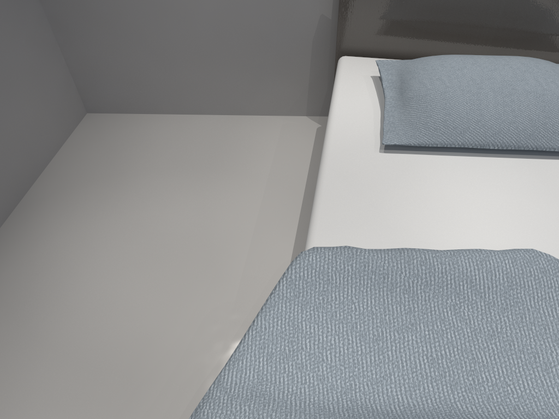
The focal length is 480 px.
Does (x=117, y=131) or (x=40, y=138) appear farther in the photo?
(x=117, y=131)

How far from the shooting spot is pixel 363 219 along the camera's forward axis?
1396 millimetres

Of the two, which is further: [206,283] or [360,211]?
[206,283]

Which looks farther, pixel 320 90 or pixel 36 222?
pixel 320 90

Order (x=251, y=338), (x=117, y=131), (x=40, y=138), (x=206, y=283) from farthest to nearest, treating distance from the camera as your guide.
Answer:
(x=117, y=131)
(x=40, y=138)
(x=206, y=283)
(x=251, y=338)

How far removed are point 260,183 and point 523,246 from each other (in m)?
1.09

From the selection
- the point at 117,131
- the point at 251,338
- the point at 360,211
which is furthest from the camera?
the point at 117,131

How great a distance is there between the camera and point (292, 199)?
6.62ft

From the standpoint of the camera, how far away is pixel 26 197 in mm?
2073

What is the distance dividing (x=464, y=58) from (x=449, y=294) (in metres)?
0.87

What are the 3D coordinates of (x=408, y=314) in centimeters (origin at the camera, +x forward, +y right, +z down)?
(115, 31, 25)

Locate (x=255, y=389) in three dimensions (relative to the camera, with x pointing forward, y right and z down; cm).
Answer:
(106, -5, 39)

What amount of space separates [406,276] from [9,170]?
1.65 metres

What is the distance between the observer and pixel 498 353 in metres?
1.10

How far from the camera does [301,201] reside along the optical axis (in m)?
2.01

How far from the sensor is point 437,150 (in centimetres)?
157

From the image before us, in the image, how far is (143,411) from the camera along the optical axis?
1483 millimetres

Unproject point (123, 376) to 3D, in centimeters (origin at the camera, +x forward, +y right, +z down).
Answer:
(156, -50, 54)

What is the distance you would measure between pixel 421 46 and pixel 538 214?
0.84 m

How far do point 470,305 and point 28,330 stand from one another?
1.43 meters

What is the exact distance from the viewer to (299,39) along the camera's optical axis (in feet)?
6.72

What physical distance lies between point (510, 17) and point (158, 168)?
153 cm

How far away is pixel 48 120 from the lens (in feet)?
7.07
